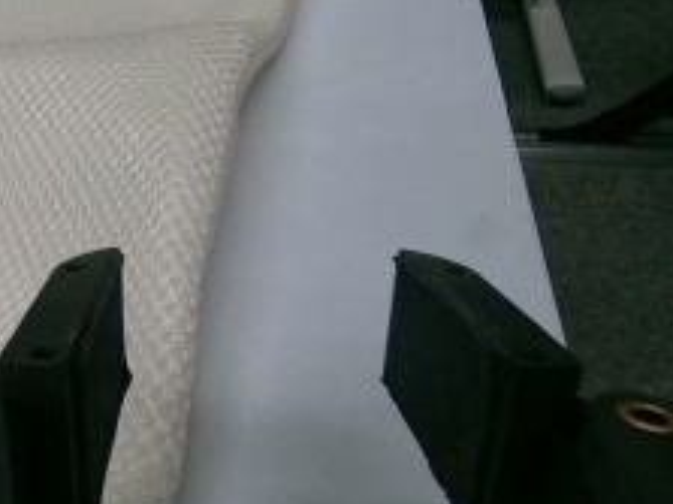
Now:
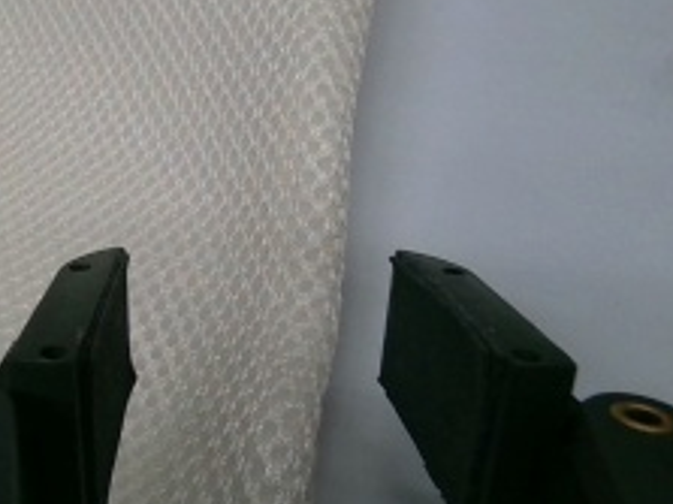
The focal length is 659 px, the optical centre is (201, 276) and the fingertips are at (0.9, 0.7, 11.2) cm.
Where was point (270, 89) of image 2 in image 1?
[134, 243]
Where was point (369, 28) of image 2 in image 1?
[218, 193]
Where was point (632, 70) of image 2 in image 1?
[451, 225]
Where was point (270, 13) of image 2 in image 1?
[130, 179]
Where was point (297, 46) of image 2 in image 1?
[151, 207]
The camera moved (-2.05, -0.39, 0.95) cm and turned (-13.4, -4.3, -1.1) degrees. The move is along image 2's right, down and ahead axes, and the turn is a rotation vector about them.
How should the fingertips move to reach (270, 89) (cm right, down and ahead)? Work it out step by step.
In image 1: (134, 243)
Lens distortion: small
With the camera's turn undone = (134, 243) rotated by (13.4, 4.3, 1.1) degrees = (184, 83)
Disparity in x = 184 - 270 = -86 px
Pixels from centre = 184 - 201 = -17 px
Depth = (focal length * move right - pixels from centre * move ahead) / disparity = (659 * (-2.05) - (-17) * 0.95) / (-86) = (-1350.95 - (-16.15)) / (-86) = -1334.8 / (-86) = 15.5 cm
Right of the camera = (x - centre x) * depth / focal length = (270 - 201) * 15.5 / 659 = 1.6 cm
Down from the camera = (y - centre y) * depth / focal length = (89 - 276) * 15.5 / 659 = -4.4 cm
From the fingertips = (right, down, depth) - fingertips = (1.6, -4.4, 15.5) - (0.9, 0.7, 11.2) = (0.7, -5.1, 4.3) cm
Would closing now pinch that exact spot? no
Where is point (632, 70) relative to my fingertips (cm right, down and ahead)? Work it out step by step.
In image 1: (451, 225)
Lens distortion: small
With the camera's turn undone = (451, 225) rotated by (13.4, 4.3, 1.1) degrees = (526, 65)
Disparity in x = 526 - 632 = -106 px
Pixels from centre = 526 - 201 = 325 px
Depth = (focal length * move right - pixels from centre * move ahead) / disparity = (659 * (-2.05) - 325 * 0.95) / (-106) = (-1350.95 - 308.75) / (-106) = -1659.7 / (-106) = 15.7 cm
Right of the camera ≈ 10.4 cm
Down from the camera ≈ -5.0 cm
From the fingertips = (right, down, depth) - fingertips = (10.4, -5.0, 15.7) - (0.9, 0.7, 11.2) = (9.5, -5.7, 4.5) cm
Would closing now pinch that exact spot? no
